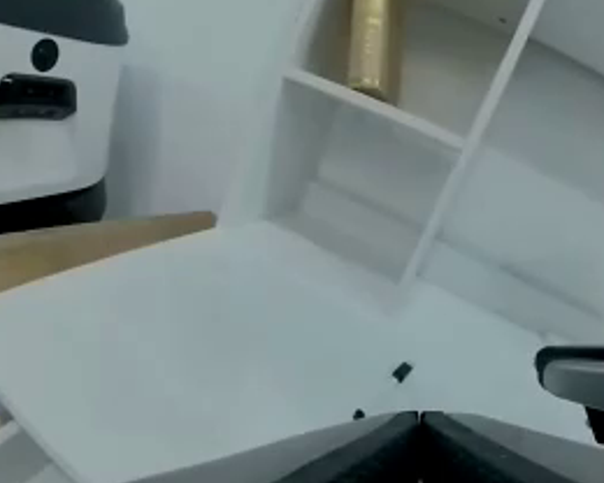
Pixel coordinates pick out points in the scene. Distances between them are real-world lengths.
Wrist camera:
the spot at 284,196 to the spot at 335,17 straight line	31.6 centimetres
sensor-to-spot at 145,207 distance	98.4 centimetres
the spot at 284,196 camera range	66.0 centimetres
